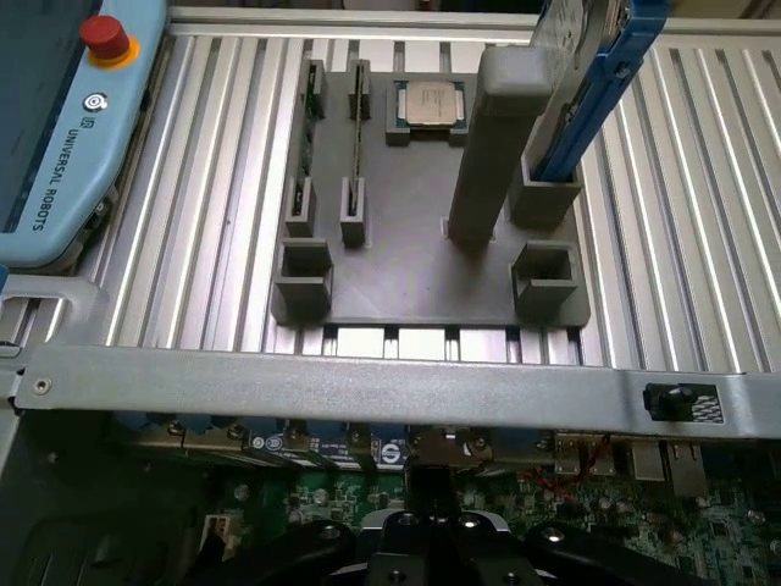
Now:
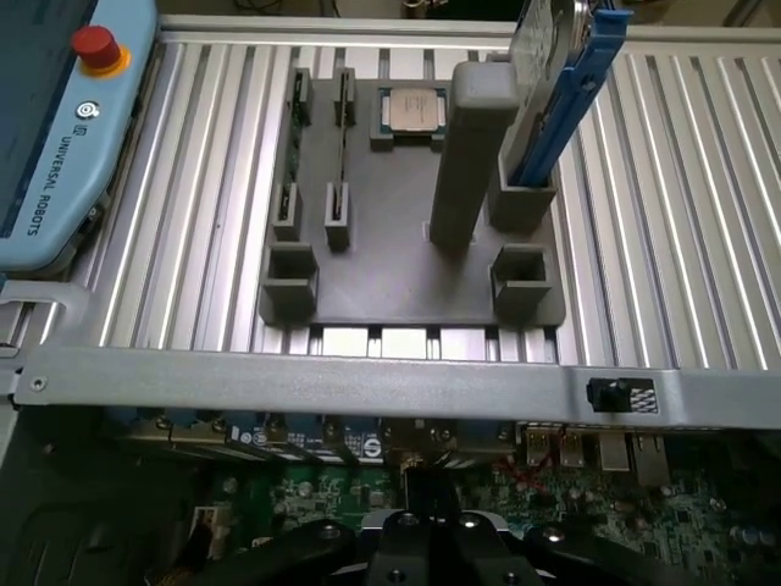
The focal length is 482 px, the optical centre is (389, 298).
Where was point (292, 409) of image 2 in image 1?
[319, 416]
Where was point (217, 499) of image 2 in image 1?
[228, 507]
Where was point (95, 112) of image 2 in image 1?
[103, 104]
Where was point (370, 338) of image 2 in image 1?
[386, 339]
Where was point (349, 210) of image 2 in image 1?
[365, 206]
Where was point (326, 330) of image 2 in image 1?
[341, 330]
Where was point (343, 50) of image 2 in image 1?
[357, 43]
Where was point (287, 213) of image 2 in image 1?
[300, 208]
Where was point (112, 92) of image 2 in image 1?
[121, 83]
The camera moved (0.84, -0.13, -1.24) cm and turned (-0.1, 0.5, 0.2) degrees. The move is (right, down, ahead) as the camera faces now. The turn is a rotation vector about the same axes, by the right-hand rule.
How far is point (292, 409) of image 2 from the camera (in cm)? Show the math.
Match in image 1: (319, 416)
Lens distortion: small
Without the rotation = (319, 416) rotated by (0.1, -0.5, -0.2) degrees = (315, 416)
Parallax in x = 315 - 292 = 23 px
Pixels from centre = 315 - 389 = -74 px
Depth = (focal length · move right - pixels from centre · move ahead) / parallax = (482 · 0.84 - (-74) · (-1.24)) / 23 = (404.88 - 91.76) / 23 = 313.12 / 23 = 13.6 cm
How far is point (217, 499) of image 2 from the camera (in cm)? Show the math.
Match in image 1: (228, 507)
Lens distortion: small
Without the rotation = (228, 507) rotated by (0.1, -0.5, -0.2) degrees = (224, 507)
Parallax in y = 507 - 499 = 8 px, too small to triangulate
Estimated depth ≈ 26.4 cm
